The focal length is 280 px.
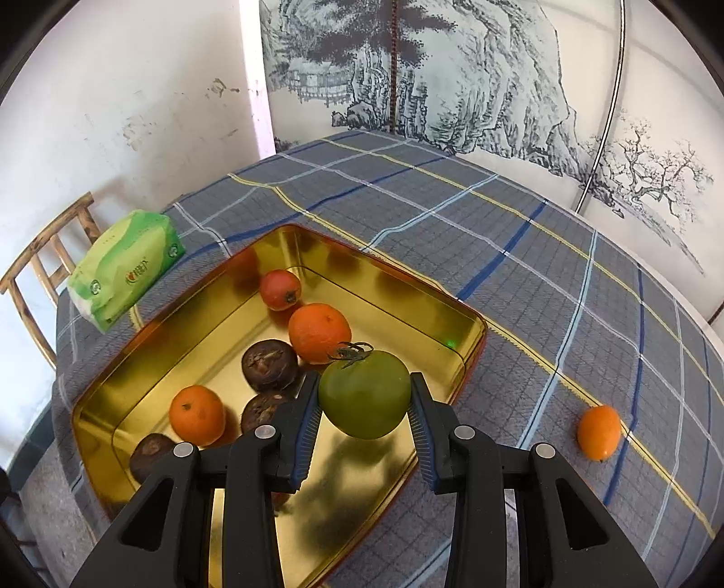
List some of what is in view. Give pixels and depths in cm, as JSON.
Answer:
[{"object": "green tomato", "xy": [364, 393], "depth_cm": 10.0}, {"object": "gold tin", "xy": [398, 289], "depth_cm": 18.9}]

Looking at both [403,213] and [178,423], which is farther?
[403,213]

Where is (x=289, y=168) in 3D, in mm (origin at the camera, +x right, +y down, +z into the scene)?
(-121, -228, 410)

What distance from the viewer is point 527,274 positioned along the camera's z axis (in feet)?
0.834

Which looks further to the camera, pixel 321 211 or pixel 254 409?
pixel 321 211

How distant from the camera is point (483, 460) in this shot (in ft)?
0.212

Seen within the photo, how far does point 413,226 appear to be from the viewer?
0.300 meters

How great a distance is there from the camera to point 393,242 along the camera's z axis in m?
0.277

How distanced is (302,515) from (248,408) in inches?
2.84

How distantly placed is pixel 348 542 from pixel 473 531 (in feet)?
0.373

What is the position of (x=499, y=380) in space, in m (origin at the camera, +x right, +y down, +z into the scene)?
(0.099, 0.053, 0.179)

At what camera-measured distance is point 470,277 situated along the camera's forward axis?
247mm

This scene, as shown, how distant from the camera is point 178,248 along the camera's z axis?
0.259 meters

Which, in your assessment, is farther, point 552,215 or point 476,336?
point 552,215

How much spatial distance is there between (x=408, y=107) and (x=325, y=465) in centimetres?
71.5

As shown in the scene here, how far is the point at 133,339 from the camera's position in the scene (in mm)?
137

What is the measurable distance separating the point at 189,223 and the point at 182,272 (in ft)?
0.465

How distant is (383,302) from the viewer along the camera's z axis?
209 mm
